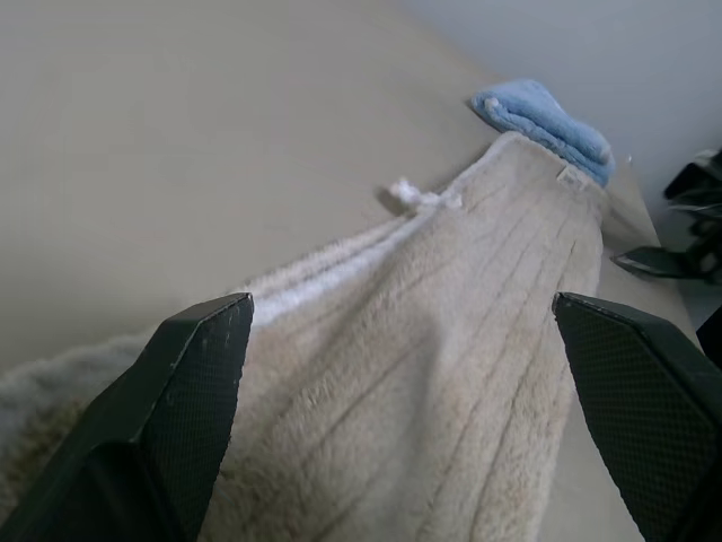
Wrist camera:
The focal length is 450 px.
> The spot at (360, 472) closer than the spot at (160, 385)?
No.
> The spot at (690, 370) closer than the spot at (247, 189)?
Yes.
> The spot at (184, 242) closer than the spot at (210, 479)?
No.
> From the camera, how far is the spot at (366, 463)? Measure in cm.
11.2 cm.
